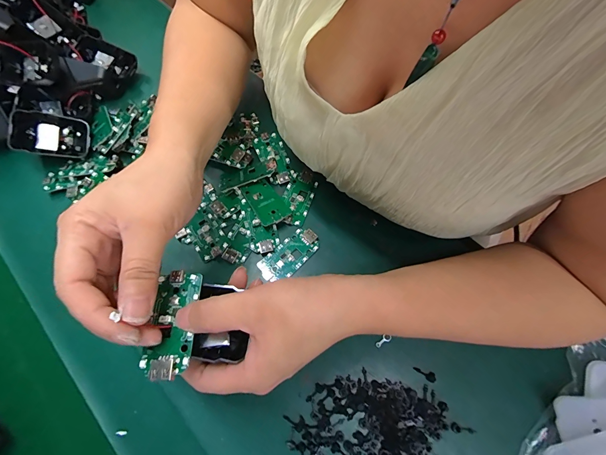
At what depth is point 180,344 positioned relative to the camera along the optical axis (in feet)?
0.593

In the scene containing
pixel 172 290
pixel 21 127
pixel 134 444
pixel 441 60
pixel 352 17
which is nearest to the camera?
pixel 441 60

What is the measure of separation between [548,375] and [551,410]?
1.06 inches

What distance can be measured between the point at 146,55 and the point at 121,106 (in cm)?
9.2

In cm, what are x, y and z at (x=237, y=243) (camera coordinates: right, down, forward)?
(-6.6, 1.6, 30.4)

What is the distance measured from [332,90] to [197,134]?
0.346ft

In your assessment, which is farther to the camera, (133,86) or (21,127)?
(133,86)

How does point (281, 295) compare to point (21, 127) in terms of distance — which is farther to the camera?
point (21, 127)

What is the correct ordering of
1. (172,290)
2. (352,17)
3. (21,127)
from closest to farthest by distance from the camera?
1. (352,17)
2. (172,290)
3. (21,127)

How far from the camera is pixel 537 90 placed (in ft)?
0.420

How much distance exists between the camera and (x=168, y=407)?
0.249 m

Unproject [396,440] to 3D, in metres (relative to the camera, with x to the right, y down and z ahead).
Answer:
(0.071, 0.162, 0.230)

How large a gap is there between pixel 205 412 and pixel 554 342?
0.264m

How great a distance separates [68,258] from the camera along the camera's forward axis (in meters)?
0.161

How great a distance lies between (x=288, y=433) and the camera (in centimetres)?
23.8

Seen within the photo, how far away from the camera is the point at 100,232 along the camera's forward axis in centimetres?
17.3

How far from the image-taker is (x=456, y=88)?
14.0 cm

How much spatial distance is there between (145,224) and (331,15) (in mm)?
151

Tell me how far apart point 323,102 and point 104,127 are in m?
0.295

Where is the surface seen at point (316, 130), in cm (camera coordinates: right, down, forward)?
(0.9, -6.4, 19.8)

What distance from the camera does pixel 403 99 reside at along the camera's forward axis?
15.4 cm

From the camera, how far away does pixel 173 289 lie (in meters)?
0.196

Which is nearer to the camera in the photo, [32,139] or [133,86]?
[32,139]
